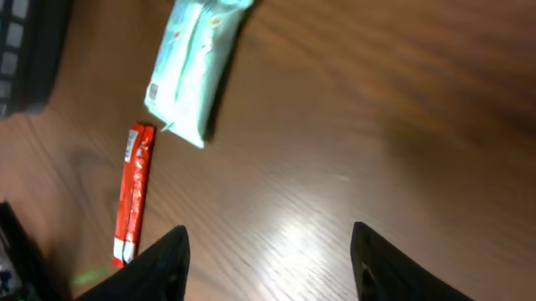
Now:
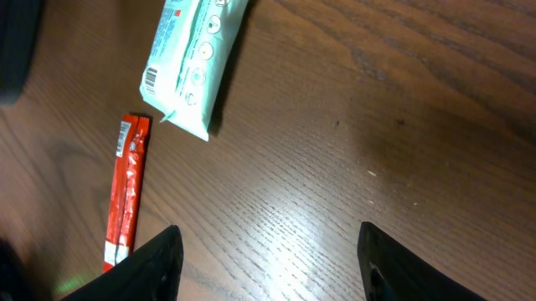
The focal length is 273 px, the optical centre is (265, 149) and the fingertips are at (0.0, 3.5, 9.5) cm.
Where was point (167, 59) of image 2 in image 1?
[167, 76]
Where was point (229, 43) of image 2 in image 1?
[221, 61]
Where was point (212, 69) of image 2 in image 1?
[205, 84]
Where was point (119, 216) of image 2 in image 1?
[126, 215]
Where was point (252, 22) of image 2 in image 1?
[242, 40]
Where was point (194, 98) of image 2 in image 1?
[190, 110]
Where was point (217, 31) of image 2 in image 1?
[209, 51]
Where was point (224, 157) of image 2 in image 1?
[218, 163]
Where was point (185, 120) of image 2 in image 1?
[183, 130]
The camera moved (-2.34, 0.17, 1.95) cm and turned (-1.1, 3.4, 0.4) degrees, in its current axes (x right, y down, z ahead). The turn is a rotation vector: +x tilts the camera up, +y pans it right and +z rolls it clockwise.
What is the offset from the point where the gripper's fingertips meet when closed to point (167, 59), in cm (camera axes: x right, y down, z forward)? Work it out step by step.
In image 1: (167, 76)
Lens distortion: small
With the camera's turn undone = (167, 76) rotated by (1.1, -3.4, -0.4) degrees = (147, 69)
Shift in x = 147 − 167 = -20 px
Pixels from centre = 147 − 265 = -118 px
Depth = (focal length × move right − pixels from centre × move ahead) ÷ shift = (273 × (-2.34) − (-118) × 1.95) ÷ (-20) = (-638.82 − (-230.1)) ÷ (-20) = -408.72 ÷ (-20) = 20.4 cm
Right of the camera = (x − centre x) × depth ÷ focal length = (167 − 265) × 20.4 ÷ 273 = -7.3 cm
Down from the camera = (y − centre y) × depth ÷ focal length = (59 − 149) × 20.4 ÷ 273 = -6.7 cm
From the fingertips = (right, down, depth) − fingertips = (-7.3, -6.7, 20.4) − (0.0, 3.5, 9.5) = (-7.3, -10.2, 10.9) cm
Would closing now pinch that exact spot? no
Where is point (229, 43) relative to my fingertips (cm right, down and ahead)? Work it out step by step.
In image 1: (221, 61)
Lens distortion: small
With the camera's turn undone = (221, 61) rotated by (1.1, -3.4, -0.4) degrees = (203, 54)
Shift in x = 203 − 229 = -26 px
Pixels from centre = 203 − 265 = -62 px
Depth = (focal length × move right − pixels from centre × move ahead) ÷ shift = (273 × (-2.34) − (-62) × 1.95) ÷ (-26) = (-638.82 − (-120.9)) ÷ (-26) = -517.92 ÷ (-26) = 19.9 cm
Right of the camera = (x − centre x) × depth ÷ focal length = (229 − 265) × 19.9 ÷ 273 = -2.6 cm
Down from the camera = (y − centre y) × depth ÷ focal length = (43 − 149) × 19.9 ÷ 273 = -7.7 cm
From the fingertips = (right, down, depth) − fingertips = (-2.6, -7.7, 19.9) − (0.0, 3.5, 9.5) = (-2.6, -11.2, 10.4) cm
Would closing now pinch that exact spot? no
